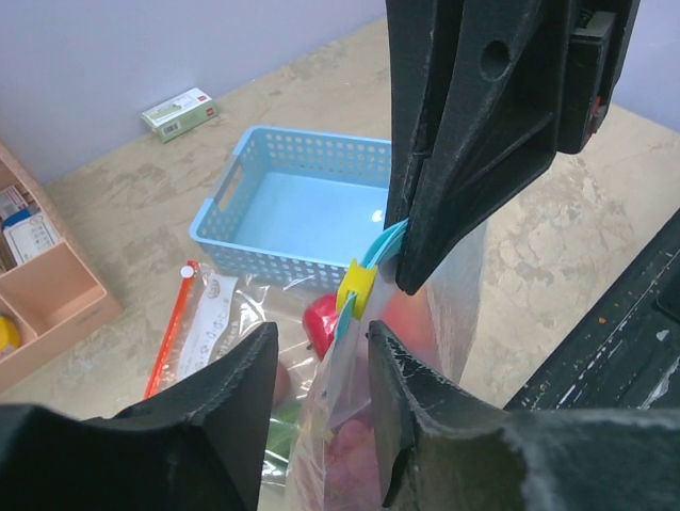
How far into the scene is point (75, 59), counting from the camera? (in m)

about 0.608 meters

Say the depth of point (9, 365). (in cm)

about 45.2 centimeters

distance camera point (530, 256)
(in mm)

about 536 millimeters

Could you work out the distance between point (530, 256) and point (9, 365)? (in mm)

about 628 millimeters

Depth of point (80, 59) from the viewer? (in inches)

about 24.1 inches

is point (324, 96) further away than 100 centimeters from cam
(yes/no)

no

